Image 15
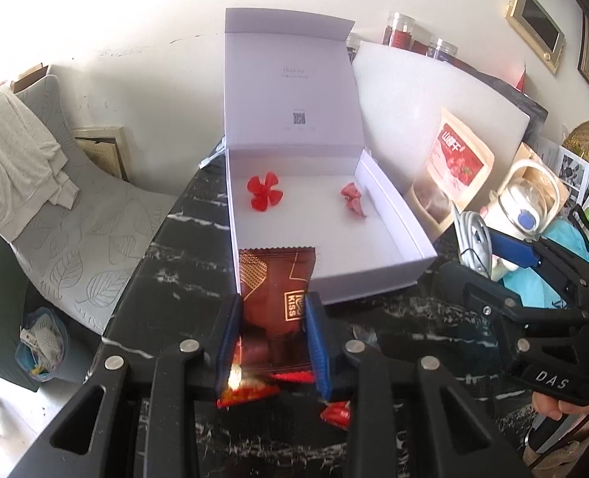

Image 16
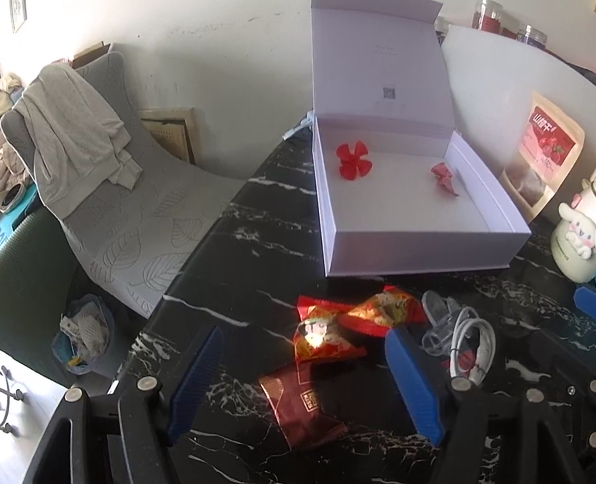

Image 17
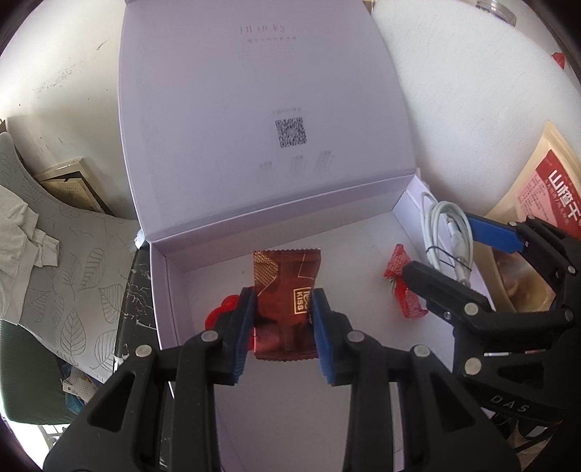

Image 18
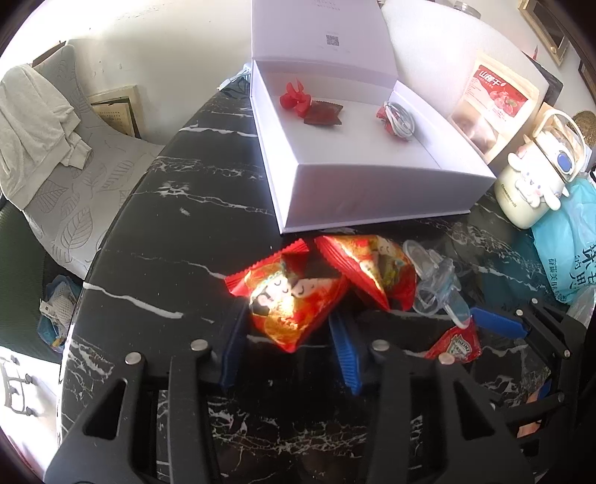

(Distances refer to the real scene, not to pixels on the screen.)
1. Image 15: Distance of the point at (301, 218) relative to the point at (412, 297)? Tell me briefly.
I'd say 182 millimetres.
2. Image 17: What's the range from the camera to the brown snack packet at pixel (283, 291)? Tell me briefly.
About 119 millimetres.
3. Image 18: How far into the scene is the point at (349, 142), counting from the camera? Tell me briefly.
Depth: 227 millimetres.
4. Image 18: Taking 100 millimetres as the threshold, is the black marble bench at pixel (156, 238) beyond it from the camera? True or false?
true
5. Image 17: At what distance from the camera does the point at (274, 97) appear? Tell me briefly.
127 millimetres.
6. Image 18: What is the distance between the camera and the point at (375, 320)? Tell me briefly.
I'd estimate 132 millimetres.
